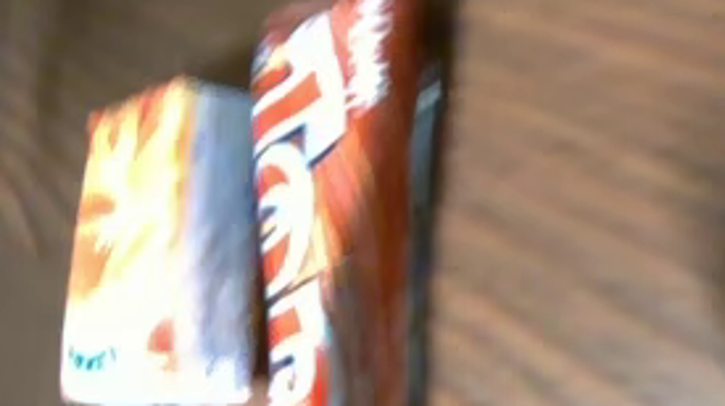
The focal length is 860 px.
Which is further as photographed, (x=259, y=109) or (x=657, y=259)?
(x=259, y=109)

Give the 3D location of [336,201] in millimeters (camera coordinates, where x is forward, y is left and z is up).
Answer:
(171, 4, 0)

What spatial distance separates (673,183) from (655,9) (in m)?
0.032

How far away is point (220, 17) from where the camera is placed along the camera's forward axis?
0.250 metres

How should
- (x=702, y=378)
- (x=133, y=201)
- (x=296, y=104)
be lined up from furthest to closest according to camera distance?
(x=133, y=201) → (x=296, y=104) → (x=702, y=378)

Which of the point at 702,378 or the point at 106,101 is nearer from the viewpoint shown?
the point at 702,378

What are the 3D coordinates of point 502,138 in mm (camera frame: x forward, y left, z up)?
(169, -28, 13)

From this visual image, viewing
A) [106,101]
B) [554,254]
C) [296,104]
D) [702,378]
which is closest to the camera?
[702,378]

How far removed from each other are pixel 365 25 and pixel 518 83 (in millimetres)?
33

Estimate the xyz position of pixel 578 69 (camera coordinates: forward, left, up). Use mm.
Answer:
(157, -41, 25)

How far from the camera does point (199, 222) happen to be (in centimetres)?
20.3

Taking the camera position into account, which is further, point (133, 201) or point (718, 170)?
point (133, 201)

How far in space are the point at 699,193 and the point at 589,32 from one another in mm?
39

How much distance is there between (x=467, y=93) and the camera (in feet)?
0.581

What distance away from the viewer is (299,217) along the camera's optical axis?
176 millimetres

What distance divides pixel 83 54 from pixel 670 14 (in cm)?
21.9

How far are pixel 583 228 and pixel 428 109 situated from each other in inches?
1.89

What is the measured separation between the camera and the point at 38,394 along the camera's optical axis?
0.987ft

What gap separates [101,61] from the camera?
29.8 centimetres

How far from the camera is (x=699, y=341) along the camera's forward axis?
5.19 inches

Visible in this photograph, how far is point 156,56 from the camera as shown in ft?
0.896

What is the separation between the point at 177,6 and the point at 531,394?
168mm

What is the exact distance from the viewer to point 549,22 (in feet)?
0.538
